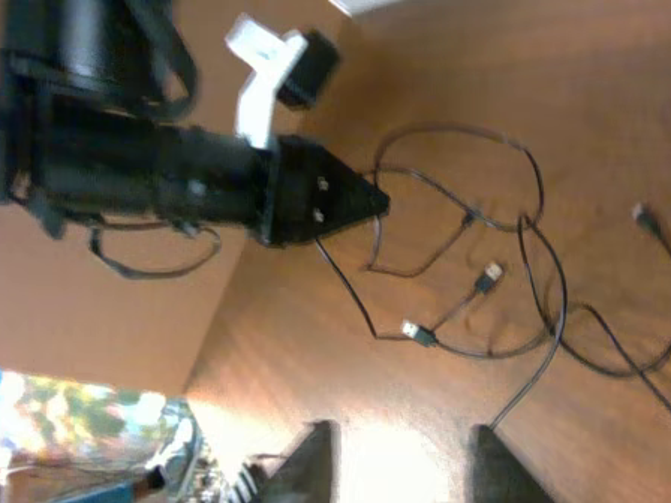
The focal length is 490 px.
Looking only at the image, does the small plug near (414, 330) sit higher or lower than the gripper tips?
higher
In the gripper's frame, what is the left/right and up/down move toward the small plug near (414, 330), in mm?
4 right / 202 down
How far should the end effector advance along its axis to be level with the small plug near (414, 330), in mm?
370
